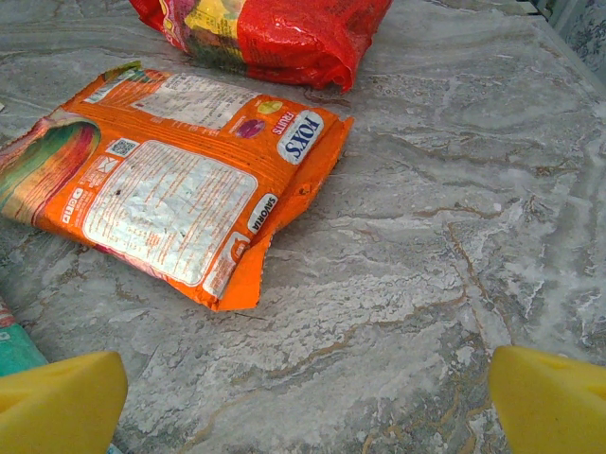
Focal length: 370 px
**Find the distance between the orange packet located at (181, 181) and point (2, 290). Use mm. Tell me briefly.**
About 94 millimeters, straight-line.

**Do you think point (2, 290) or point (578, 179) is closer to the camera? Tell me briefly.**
Closer: point (2, 290)

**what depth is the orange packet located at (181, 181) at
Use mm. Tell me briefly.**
About 167 millimeters.

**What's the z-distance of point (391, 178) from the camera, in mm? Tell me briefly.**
Roughly 206 millimeters.

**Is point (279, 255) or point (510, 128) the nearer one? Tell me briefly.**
The closer one is point (279, 255).

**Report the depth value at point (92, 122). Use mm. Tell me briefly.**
191 millimeters from the camera.

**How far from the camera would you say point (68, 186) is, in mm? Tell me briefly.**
167 millimeters.

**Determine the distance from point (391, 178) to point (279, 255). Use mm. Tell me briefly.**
That's roughly 79 millimeters.

